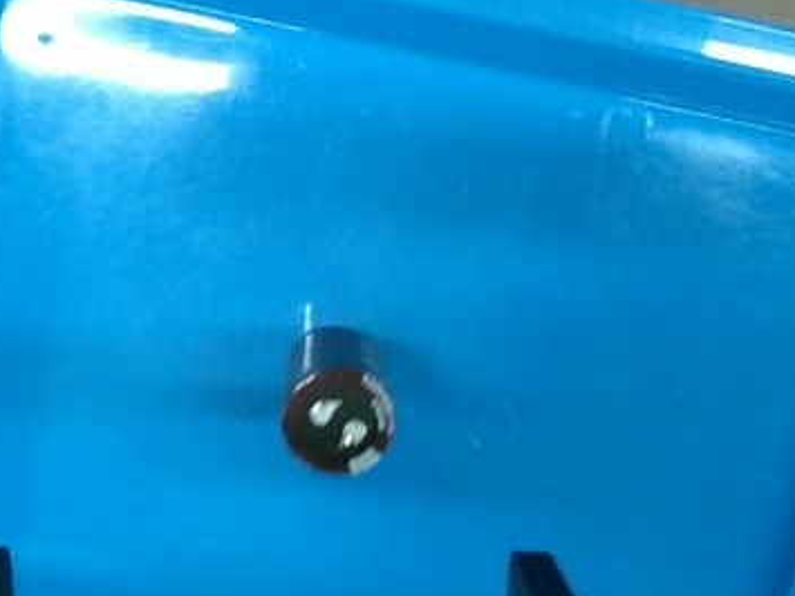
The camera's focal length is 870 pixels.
Operator: I'm wondering whether the capacitor at pixel (339, 415) is less wide than 6 centimeters.
1) No
2) Yes
Robot: 2
Operator: Estimate the camera's range to the capacitor at pixel (339, 415).
1) 23 centimeters
2) 64 centimeters
3) 108 centimeters
4) 38 centimeters
Robot: 1
